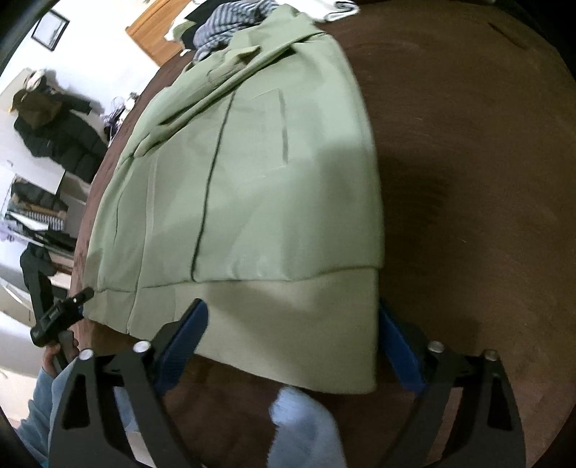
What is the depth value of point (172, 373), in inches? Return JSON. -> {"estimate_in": 2.6}
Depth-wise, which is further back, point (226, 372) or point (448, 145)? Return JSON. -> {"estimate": "point (226, 372)"}
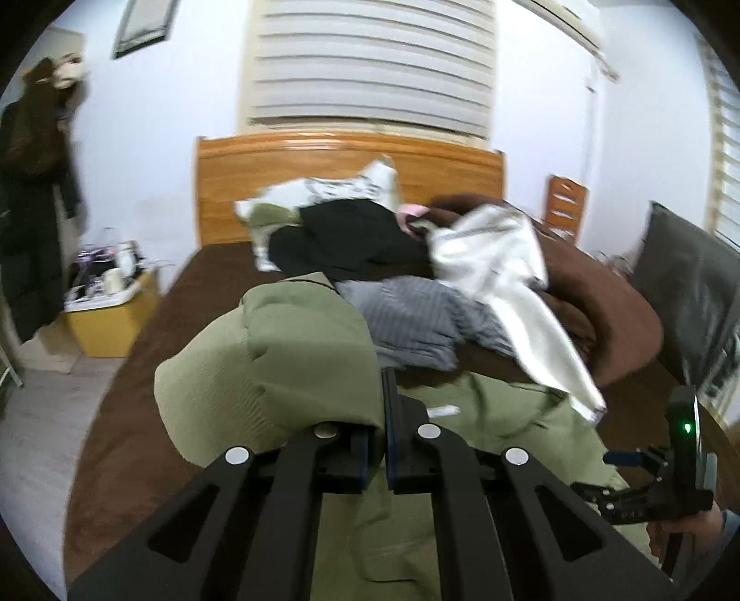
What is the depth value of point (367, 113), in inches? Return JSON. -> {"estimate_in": 41.0}
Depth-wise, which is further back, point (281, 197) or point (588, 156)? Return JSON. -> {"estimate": "point (588, 156)"}
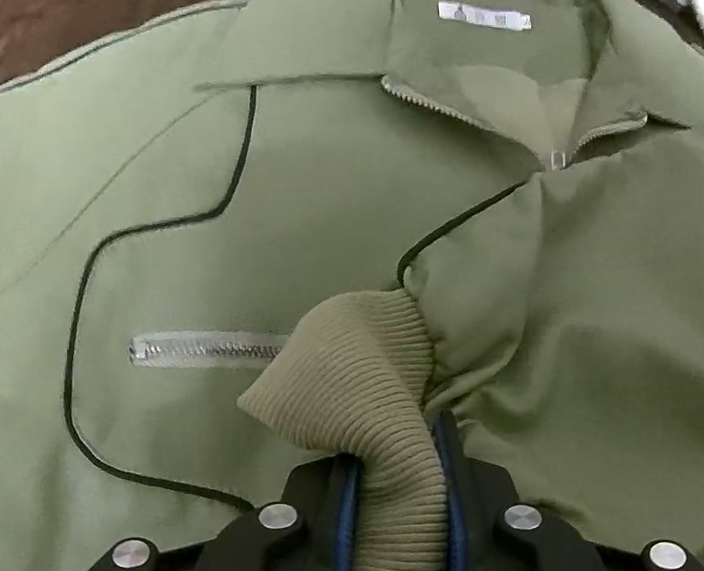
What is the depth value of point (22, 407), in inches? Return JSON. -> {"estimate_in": 5.1}
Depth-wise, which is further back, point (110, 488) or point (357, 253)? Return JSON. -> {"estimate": "point (357, 253)"}
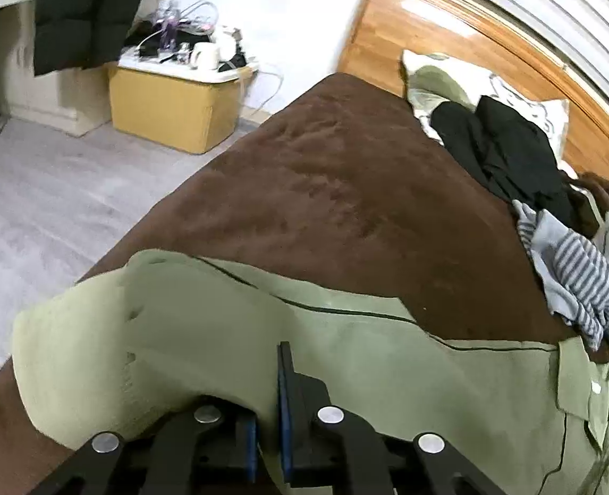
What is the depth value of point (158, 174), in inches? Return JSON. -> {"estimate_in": 41.2}
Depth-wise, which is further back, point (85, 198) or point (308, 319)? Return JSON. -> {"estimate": "point (85, 198)"}
